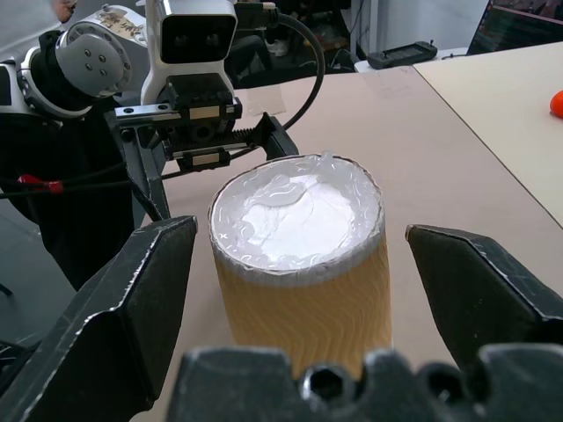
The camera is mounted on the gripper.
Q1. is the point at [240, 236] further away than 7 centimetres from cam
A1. yes

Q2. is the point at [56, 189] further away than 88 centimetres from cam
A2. no

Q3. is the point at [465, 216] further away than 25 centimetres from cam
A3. yes

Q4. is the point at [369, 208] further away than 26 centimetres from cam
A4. no

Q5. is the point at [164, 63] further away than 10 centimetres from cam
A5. yes

